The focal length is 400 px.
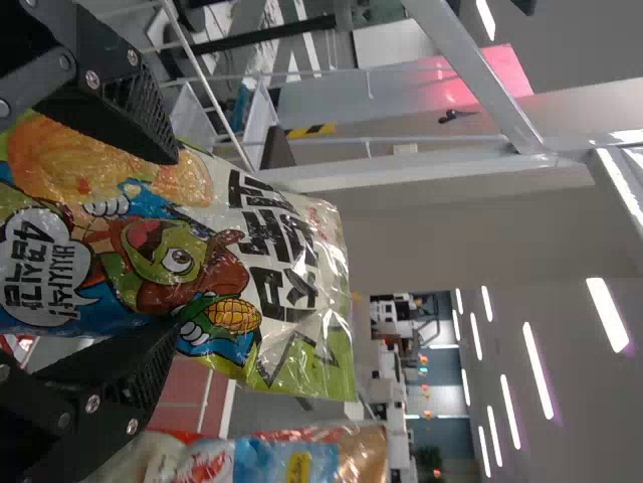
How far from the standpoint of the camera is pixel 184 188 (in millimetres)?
214

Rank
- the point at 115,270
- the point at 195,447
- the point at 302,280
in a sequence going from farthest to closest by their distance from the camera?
the point at 302,280, the point at 115,270, the point at 195,447

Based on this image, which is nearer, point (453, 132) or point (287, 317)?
point (287, 317)

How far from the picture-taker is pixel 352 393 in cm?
20.6

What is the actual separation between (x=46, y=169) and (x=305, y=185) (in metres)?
0.17

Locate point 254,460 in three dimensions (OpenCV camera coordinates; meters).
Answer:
(-0.026, 0.079, 0.141)

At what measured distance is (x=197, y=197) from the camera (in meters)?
0.21

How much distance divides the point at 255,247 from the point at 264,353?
5.4 cm

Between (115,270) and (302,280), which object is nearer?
(115,270)

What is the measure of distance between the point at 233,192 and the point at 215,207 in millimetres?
20

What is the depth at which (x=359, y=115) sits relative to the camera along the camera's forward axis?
83.80 inches

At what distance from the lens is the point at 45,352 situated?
239 mm

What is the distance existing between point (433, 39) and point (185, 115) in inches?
80.69

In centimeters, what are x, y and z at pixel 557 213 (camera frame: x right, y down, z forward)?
(98.1, -10.8, 167.1)

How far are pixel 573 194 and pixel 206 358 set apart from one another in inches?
69.79

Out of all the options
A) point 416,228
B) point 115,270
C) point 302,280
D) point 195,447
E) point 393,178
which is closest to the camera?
point 195,447

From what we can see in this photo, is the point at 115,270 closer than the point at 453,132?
Yes

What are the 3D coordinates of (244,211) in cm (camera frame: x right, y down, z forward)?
(-4.6, -1.5, 22.2)

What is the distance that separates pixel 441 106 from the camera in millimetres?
1964

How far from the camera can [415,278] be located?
210.2 cm

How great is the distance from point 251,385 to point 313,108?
89.81 inches

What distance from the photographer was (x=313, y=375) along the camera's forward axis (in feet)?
0.64

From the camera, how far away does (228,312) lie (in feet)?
0.59
